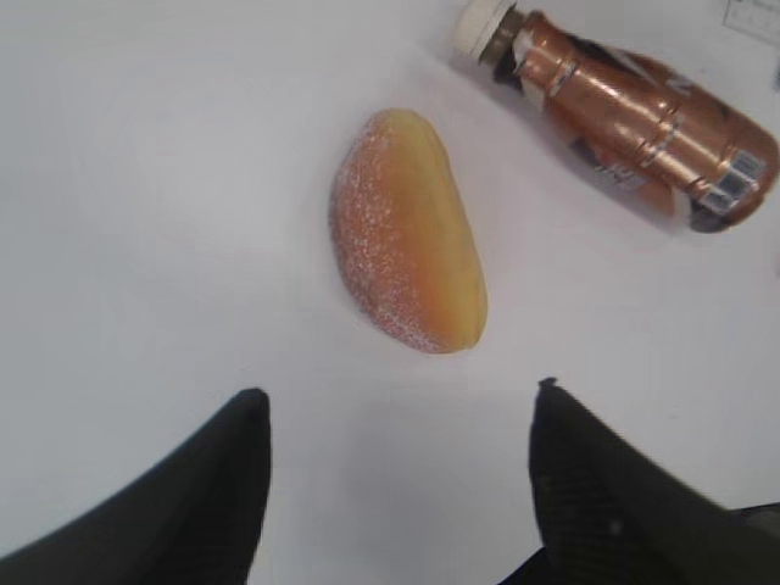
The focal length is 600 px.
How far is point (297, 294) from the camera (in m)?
0.307
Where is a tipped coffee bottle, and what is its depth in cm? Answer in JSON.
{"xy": [634, 112], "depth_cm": 27.3}
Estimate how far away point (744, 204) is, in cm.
27.8
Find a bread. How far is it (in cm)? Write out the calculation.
Location: (408, 230)
Edge pixels: (367, 122), (436, 352)
Apparent size = √((436 − 367)² + (352 − 122)²) = 240 px
Real size ≈ 10.9 cm
Distance = focal length × real size / apparent size = 600 × 10.9 / 240 = 27.2 cm
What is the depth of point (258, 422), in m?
0.109
